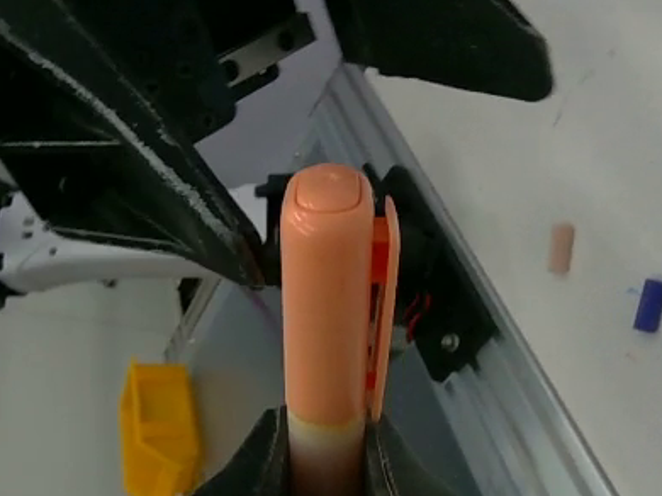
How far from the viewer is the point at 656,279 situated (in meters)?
0.376

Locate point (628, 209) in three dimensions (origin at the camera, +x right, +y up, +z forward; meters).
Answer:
(0.182, 0.023, 0.407)

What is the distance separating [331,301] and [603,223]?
1.164ft

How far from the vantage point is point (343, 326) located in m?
0.113

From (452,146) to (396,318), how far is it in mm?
152

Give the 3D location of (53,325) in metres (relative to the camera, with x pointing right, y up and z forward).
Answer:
(-1.015, -0.283, 2.430)

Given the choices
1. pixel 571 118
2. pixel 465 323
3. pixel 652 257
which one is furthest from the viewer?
pixel 465 323

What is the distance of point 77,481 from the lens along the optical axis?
6.882 feet

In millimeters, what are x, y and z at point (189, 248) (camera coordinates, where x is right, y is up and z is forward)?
(-27, 0, 126)

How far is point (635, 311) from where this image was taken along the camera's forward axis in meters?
0.390

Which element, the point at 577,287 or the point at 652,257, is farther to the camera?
the point at 577,287

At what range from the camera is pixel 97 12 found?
0.160m

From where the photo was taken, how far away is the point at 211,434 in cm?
86.5

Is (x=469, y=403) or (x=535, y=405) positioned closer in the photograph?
(x=535, y=405)

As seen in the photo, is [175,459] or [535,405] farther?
[175,459]

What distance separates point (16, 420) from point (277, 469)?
2.346 m

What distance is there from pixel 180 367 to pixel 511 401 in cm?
58.7

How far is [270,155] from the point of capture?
826 millimetres

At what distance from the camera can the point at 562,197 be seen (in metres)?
0.454

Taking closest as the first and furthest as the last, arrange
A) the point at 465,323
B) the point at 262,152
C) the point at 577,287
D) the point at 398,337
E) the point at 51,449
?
the point at 577,287, the point at 465,323, the point at 398,337, the point at 262,152, the point at 51,449

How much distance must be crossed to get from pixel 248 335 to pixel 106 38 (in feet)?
2.231

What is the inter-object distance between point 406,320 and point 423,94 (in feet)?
0.695

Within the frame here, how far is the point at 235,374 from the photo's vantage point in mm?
835
